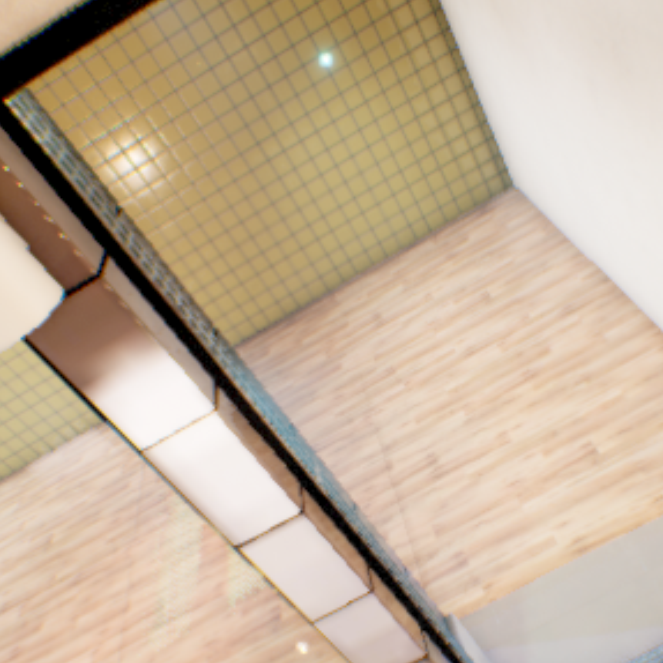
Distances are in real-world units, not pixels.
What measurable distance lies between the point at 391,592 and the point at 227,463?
119 cm

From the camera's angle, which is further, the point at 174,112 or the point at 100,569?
the point at 174,112

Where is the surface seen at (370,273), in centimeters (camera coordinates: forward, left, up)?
(1046, -60, 72)

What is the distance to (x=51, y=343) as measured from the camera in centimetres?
243

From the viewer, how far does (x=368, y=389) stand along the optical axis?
8.21 metres

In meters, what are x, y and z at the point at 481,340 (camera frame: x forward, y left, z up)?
(7.80, -1.62, -0.13)

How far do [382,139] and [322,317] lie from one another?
2350 mm

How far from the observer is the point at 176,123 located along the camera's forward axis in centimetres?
949

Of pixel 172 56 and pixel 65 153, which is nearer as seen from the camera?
pixel 65 153

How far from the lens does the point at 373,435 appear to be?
7488mm

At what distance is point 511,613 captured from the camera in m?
4.90

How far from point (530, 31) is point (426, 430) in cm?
349

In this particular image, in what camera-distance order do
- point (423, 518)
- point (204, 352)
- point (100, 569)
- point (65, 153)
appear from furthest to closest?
point (100, 569), point (423, 518), point (204, 352), point (65, 153)

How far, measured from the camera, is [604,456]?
5622 mm

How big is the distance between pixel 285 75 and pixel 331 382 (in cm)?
359

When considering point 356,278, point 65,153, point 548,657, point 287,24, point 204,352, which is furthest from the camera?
point 356,278

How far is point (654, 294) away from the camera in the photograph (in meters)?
6.11

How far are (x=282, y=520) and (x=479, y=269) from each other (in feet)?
21.8

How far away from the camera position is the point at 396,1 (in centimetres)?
914

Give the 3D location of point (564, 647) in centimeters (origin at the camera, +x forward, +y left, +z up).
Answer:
(447, -154, -209)

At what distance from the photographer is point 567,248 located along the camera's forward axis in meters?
8.36

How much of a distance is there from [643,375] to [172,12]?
6379mm
